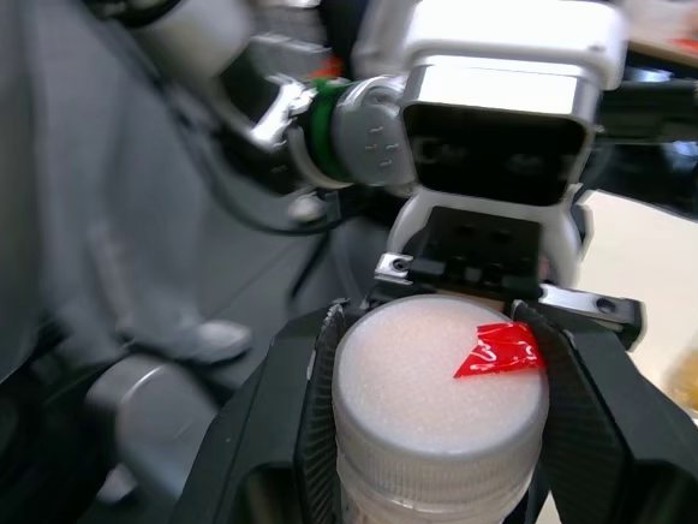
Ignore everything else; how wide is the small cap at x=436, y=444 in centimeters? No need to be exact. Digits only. 3
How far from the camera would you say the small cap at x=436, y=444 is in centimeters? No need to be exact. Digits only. 7
